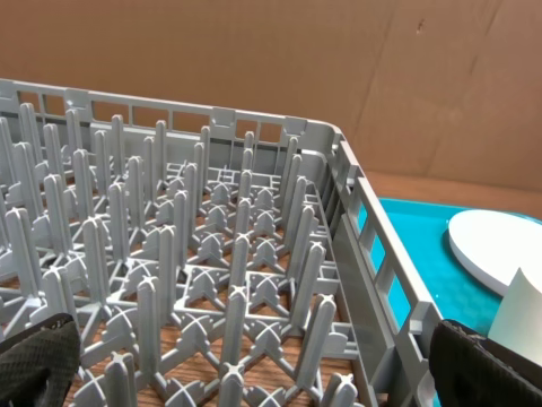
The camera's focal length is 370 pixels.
1. Where in the image do you see the plate, and how far from the camera (in m)?
(505, 244), 0.458 m
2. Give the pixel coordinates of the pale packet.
Pale packet not visible.
3. between point (469, 270) and point (334, 380) which is further from camera
point (469, 270)
4. Please report how much more distance separates the camera from point (59, 104) than from point (343, 248). Answer in m. Digits only.
0.116
